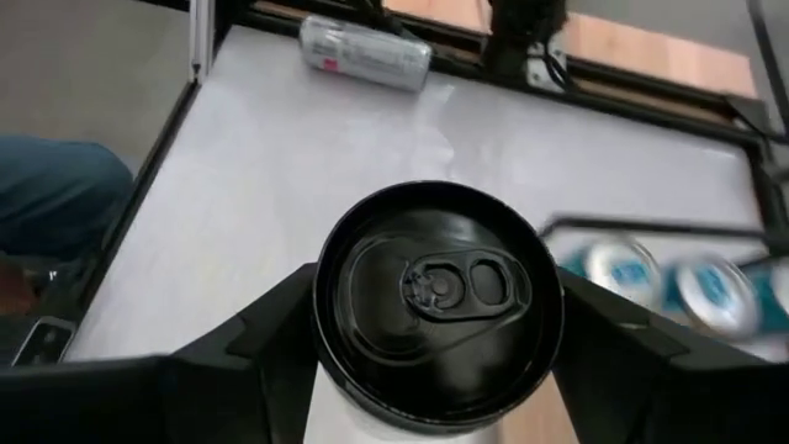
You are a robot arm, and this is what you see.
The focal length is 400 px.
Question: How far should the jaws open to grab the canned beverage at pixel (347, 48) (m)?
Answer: Probably around 0.056 meters.

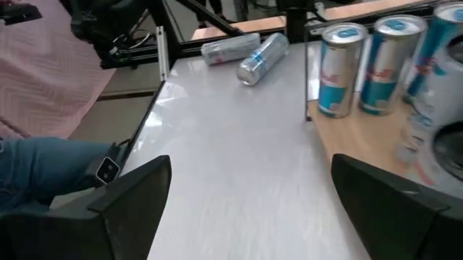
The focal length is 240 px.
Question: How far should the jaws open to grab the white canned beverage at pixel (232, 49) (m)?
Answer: Probably around 0.055 meters.

